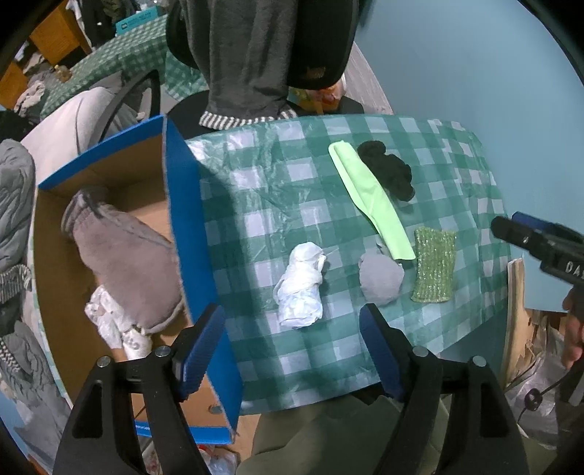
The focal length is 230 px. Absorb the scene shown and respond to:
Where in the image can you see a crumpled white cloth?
(301,287)

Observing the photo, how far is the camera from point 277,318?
0.846 feet

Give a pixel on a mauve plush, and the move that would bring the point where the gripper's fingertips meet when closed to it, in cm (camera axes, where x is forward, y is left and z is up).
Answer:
[124, 256], offset (8.0, 19.5, 2.3)

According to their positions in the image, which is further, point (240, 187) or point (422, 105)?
point (422, 105)

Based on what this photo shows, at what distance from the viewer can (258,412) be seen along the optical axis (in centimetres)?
24.1

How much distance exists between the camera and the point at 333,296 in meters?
0.266

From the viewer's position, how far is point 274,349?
0.254 m

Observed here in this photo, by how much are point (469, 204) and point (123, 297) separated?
0.534m

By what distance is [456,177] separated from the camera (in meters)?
0.301

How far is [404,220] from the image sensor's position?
28.4cm

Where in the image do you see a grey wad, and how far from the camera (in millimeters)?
[380, 280], 234 millimeters

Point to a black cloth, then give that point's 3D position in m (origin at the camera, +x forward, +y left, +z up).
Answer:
(387,170), at (0.255, -0.123, 0.097)

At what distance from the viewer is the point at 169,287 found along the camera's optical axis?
0.224m

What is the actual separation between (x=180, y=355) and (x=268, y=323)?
194 mm

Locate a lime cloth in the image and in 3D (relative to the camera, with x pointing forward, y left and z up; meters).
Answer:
(369,199), at (0.269, -0.100, 0.059)

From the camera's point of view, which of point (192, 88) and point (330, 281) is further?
point (192, 88)

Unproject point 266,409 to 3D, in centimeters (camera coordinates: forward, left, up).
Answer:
(24.3, 3.3, -21.9)

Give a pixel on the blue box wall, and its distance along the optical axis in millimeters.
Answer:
(190, 227), 196 millimeters

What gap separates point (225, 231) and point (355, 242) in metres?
0.161

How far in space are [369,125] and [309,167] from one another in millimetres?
127

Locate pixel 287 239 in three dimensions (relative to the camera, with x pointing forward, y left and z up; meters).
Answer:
(0.268, 0.004, 0.008)

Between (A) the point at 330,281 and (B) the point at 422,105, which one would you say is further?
(B) the point at 422,105

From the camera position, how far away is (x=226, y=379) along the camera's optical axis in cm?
18.1
